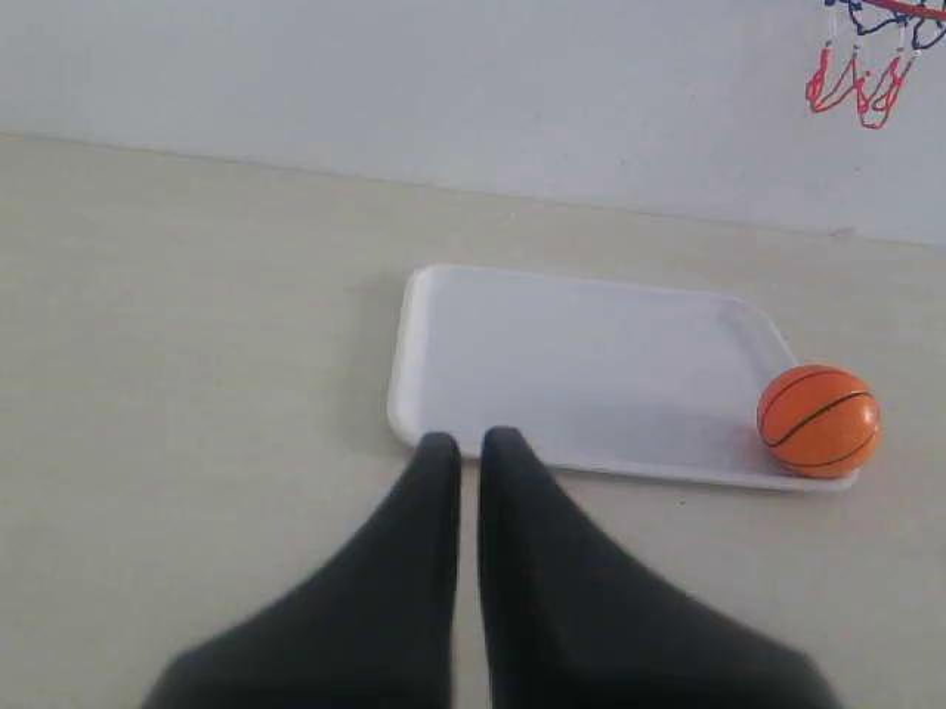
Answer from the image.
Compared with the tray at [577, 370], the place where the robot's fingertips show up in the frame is lower.
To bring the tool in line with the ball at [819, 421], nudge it right.
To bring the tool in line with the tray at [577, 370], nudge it right.
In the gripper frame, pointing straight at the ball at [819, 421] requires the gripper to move down.
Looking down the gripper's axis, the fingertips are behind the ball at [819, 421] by 23cm.
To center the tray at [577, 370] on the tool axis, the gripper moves 7cm to the right and 12cm down.
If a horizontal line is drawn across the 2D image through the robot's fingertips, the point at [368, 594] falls below it.
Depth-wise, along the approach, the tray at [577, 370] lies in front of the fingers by 32cm.
